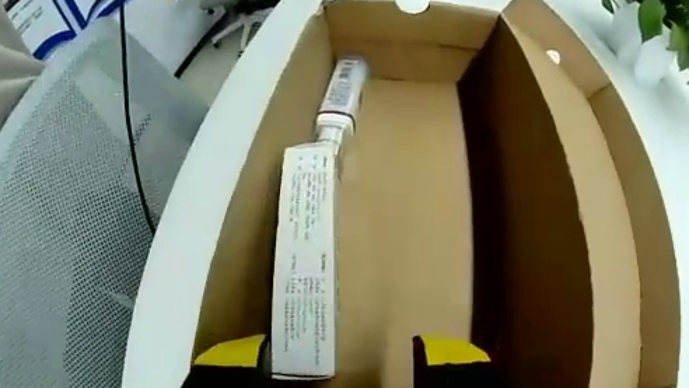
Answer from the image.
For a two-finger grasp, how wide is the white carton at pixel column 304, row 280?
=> 0.028 meters
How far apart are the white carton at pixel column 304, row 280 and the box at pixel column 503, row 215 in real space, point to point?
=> 0.137 meters
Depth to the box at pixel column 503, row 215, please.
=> 0.176 meters
